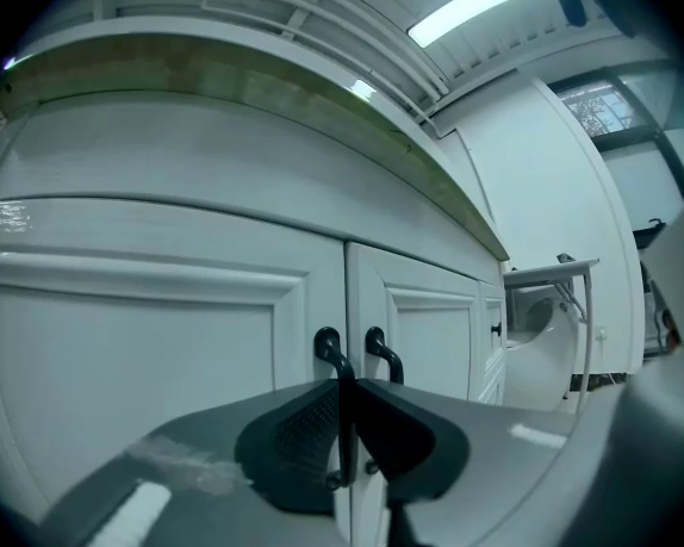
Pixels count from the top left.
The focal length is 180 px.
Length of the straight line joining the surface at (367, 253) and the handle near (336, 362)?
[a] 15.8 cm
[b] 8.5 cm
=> [b]
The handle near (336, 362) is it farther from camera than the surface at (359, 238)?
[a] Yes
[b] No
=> [b]
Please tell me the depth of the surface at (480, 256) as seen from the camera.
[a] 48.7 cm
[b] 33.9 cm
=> [b]
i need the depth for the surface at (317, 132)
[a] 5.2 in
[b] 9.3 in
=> [a]
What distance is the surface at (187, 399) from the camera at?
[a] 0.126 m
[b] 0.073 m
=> [b]
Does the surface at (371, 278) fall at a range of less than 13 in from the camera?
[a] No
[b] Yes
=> [b]
